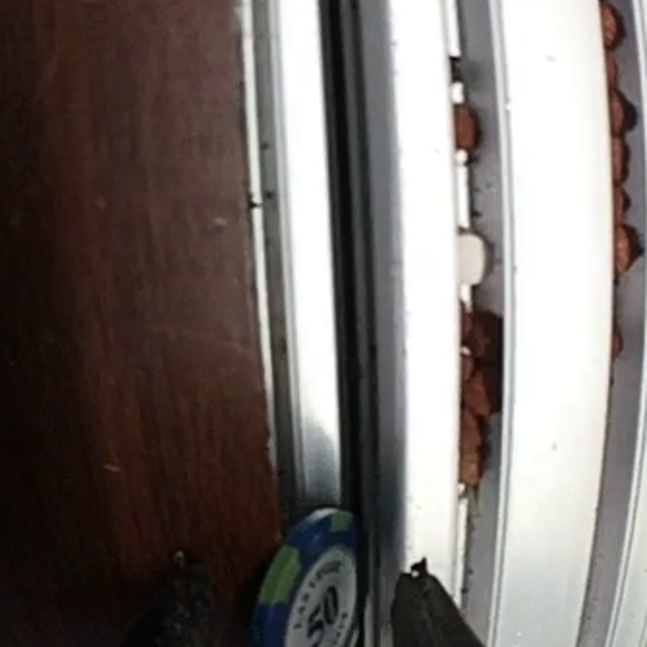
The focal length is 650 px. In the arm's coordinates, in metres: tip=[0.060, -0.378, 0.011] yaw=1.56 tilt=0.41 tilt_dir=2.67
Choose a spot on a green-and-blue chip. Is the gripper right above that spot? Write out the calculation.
Green-and-blue chip: at (317, 622)
Where the gripper would land: (303, 598)
Gap right in the image ≈ 0.003 m
Gap up in the image ≈ -0.007 m
Image right, in the arm's axes = (cos(yaw), sin(yaw)) = (cos(1.56), sin(1.56)) = (0.011, 1.000)
Image up, in the arm's axes = (-sin(yaw), cos(yaw)) = (-1.000, 0.011)
Move = gap right · image right + gap up · image up = 0.003 · (0.011, 1.000) + (-0.007) · (-1.000, 0.011) = (0.007, 0.003) m
New position = tip + move = (0.060, -0.378) + (0.007, 0.003) = (0.067, -0.375) m
Distance to move = √(0.007² + 0.003²) = 0.008 m
Lined up (within 0.02 m)? 0.008 < 0.02, so yes
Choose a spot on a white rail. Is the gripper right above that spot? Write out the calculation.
White rail: at (532, 172)
Where the gripper would land: (303, 598)
Gap right in the image ≈ 0.037 m
Gap up in the image ≈ 0.066 m
Image right, in the arm's axes = (cos(yaw), sin(yaw)) = (cos(1.56), sin(1.56)) = (0.011, 1.000)
Image up, in the arm's axes = (-sin(yaw), cos(yaw)) = (-1.000, 0.011)
Move = gap right · image right + gap up · image up = 0.037 · (0.011, 1.000) + 0.066 · (-1.000, 0.011) = (-0.066, 0.038) m
New position = tip + move = (0.060, -0.378) + (-0.066, 0.038) = (-0.006, -0.340) m
Distance to move = √((-0.066)² + 0.038²) = 0.076 m
Lined up (within 0.02 m)? 0.076 ≥ 0.02, so no
